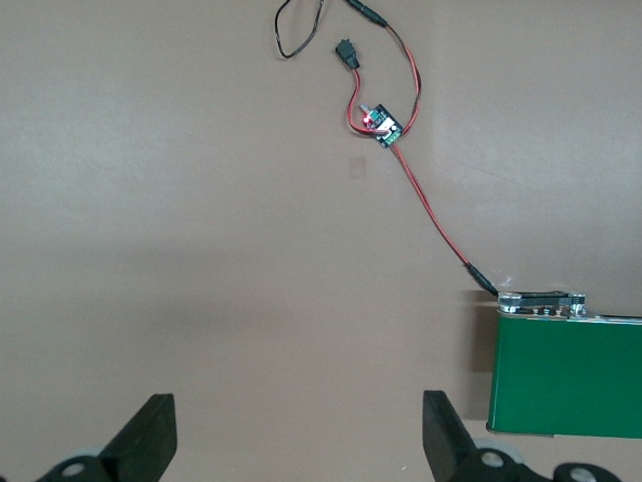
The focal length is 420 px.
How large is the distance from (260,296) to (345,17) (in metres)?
0.39

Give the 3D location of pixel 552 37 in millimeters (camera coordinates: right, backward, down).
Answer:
(303, -539, -266)

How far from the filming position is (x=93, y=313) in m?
0.59

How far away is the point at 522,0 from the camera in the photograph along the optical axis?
1.758 feet

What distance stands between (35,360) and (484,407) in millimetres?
649

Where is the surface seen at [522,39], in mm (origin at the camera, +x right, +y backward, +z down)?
(263, -540, -263)

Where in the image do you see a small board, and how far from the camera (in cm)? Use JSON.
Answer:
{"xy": [379, 125], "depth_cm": 55.0}

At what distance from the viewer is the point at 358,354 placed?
23.27 inches

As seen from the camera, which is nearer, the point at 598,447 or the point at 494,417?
the point at 494,417

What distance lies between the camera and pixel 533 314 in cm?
51.3

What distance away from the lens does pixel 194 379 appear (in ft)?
1.97

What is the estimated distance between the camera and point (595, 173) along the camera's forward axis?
555mm

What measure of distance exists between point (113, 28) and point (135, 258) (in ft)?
1.00

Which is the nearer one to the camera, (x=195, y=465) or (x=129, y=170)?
(x=129, y=170)

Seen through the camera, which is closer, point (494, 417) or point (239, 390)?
point (494, 417)

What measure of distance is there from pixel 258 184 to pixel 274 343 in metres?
0.22

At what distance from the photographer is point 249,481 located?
0.61 meters

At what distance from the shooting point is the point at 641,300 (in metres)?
0.57
